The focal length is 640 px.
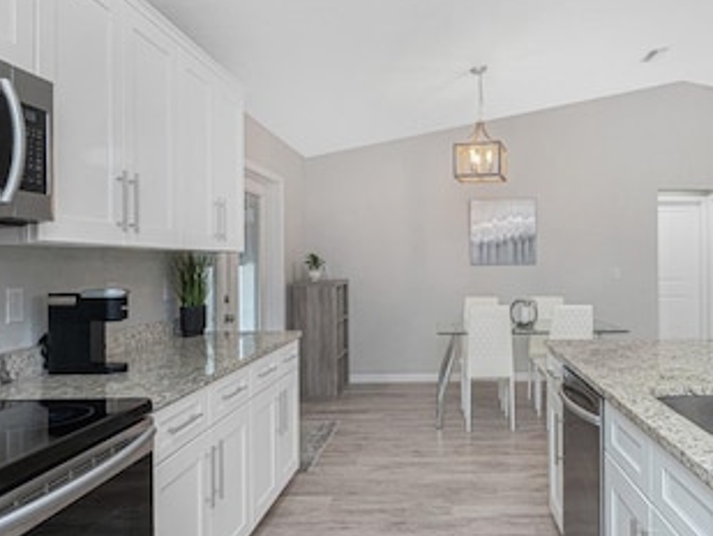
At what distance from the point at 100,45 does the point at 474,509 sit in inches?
99.9

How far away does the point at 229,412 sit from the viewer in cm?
253

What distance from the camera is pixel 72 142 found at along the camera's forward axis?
2.10m

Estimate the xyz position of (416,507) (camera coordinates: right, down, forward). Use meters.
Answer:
(0.32, 1.19, 3.20)

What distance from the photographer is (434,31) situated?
3728mm

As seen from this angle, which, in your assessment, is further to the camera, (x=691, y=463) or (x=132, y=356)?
(x=132, y=356)

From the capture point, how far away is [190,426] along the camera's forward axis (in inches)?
85.4

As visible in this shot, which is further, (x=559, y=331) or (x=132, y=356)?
(x=559, y=331)

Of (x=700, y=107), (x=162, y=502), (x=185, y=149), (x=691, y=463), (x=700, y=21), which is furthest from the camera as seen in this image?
(x=700, y=107)

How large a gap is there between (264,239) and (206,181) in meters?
2.53

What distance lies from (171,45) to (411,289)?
4.22 meters

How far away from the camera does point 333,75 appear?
168 inches

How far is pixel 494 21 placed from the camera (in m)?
3.75

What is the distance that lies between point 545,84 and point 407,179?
5.75 ft

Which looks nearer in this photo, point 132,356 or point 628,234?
point 132,356

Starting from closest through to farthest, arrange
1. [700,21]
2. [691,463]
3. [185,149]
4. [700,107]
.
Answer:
[691,463]
[185,149]
[700,21]
[700,107]

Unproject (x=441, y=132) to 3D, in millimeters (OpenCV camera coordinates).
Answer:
(911, -1390, 6515)

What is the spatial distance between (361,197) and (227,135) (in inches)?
130

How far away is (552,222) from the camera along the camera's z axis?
6.35m

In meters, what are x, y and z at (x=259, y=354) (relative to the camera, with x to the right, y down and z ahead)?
(-0.39, 0.37, 2.86)

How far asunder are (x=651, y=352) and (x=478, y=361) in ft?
7.43

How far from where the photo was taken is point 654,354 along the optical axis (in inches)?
96.0

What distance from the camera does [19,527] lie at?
131 centimetres
